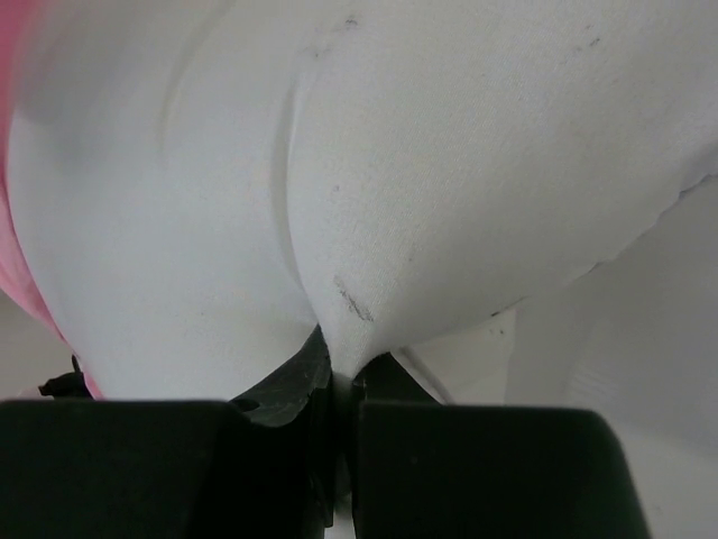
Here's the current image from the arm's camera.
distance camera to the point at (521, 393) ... 27.4 cm
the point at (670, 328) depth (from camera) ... 22.0 cm
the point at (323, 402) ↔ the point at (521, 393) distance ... 23.0 cm
